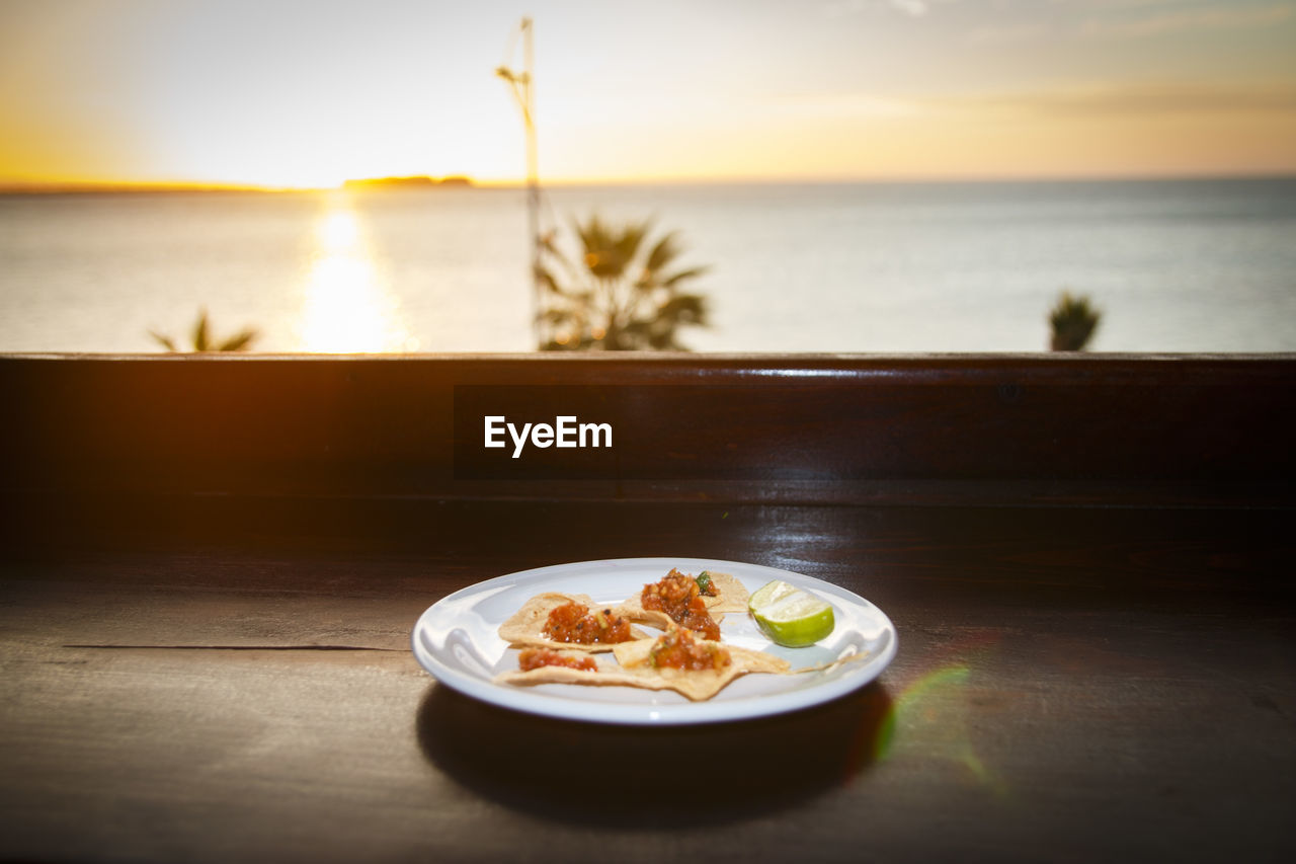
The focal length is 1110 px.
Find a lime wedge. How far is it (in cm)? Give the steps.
Location: (791, 614)
Edges: (749, 600), (831, 631)
Apparent size = √((831 - 749)² + (631 - 600)²) = 88 px
Real size ≈ 4.4 cm
Depth = focal length · real size / apparent size = 1110 · 4.4 / 88 = 55.5 cm
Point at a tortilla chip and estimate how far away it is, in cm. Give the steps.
Location: (694, 678)
Edges: (621, 666), (787, 670)
Apparent size = √((787 - 621)² + (670 - 666)²) = 166 px
Real size ≈ 7.6 cm
Depth = focal length · real size / apparent size = 1110 · 7.6 / 166 = 50.8 cm
